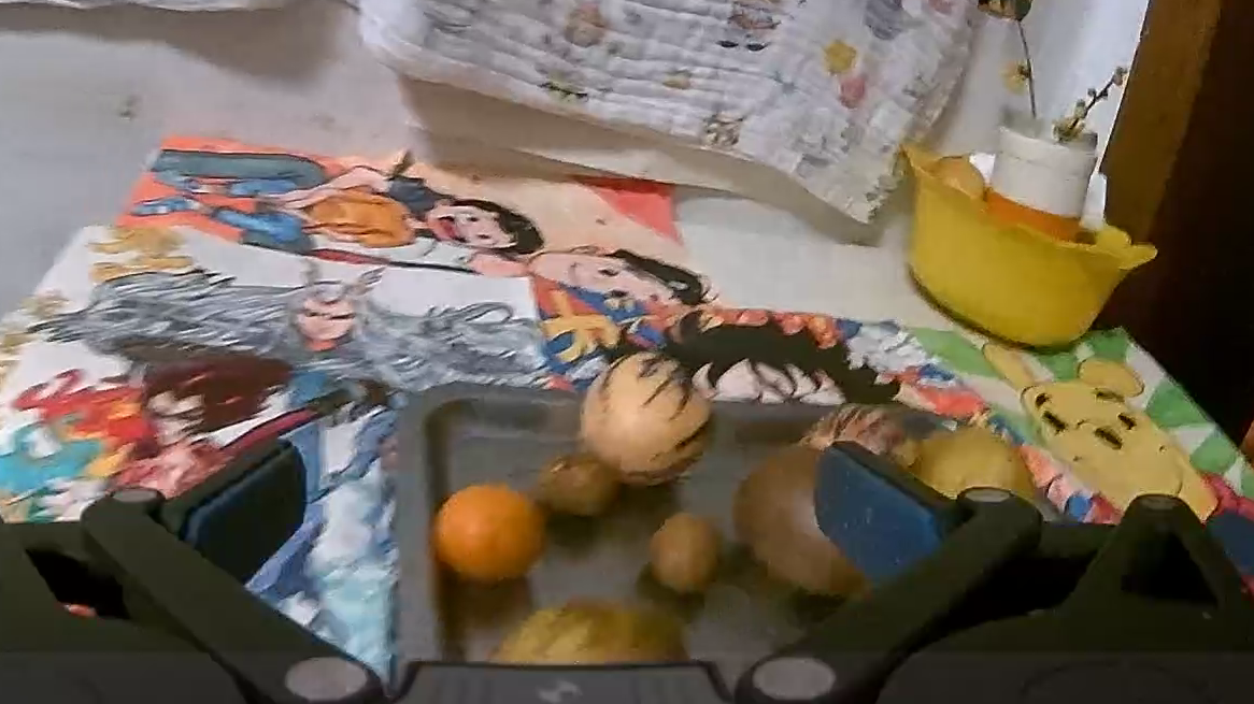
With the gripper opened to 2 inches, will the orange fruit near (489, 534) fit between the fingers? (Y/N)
Y.
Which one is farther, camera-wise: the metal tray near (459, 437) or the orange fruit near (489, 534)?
metal tray
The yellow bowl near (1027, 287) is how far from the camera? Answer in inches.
19.5
